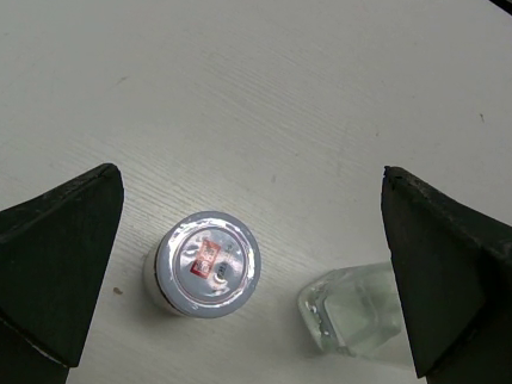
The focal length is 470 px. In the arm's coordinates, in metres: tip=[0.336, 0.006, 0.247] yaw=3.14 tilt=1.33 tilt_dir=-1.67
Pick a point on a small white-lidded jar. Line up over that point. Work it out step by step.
Small white-lidded jar: pixel (202, 270)
Spot straight below the gripper: (170, 245)
Error right in the picture ≈ 0.019 m
Error up in the picture ≈ -0.013 m
Picture right, in the arm's axes = (cos(yaw), sin(yaw)) = (cos(3.14), sin(3.14)) = (-1.000, 0.002)
Picture up, in the arm's axes = (-sin(yaw), cos(yaw)) = (-0.002, -1.000)
Move = error right · picture right + error up · picture up = 0.019 · (-1.000, 0.002) + (-0.013) · (-0.002, -1.000) = (-0.019, 0.013) m
New position = tip + move = (0.336, 0.006) + (-0.019, 0.013) = (0.317, 0.019) m
Length of the move = √((-0.019)² + 0.013²) = 0.023 m
Lined up before moving (within 0.02 m)? 0.023 ≥ 0.02, so no
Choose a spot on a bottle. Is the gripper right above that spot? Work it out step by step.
Bottle: pixel (359, 329)
Spot straight below the gripper: (170, 245)
Error right in the picture ≈ 0.146 m
Error up in the picture ≈ -0.045 m
Picture right, in the arm's axes = (cos(yaw), sin(yaw)) = (cos(3.14), sin(3.14)) = (-1.000, 0.002)
Picture up, in the arm's axes = (-sin(yaw), cos(yaw)) = (-0.002, -1.000)
Move = error right · picture right + error up · picture up = 0.146 · (-1.000, 0.002) + (-0.045) · (-0.002, -1.000) = (-0.146, 0.045) m
New position = tip + move = (0.336, 0.006) + (-0.146, 0.045) = (0.190, 0.051) m
Length of the move = √((-0.146)² + 0.045²) = 0.153 m
Lined up (within 0.02 m)? 0.153 ≥ 0.02, so no
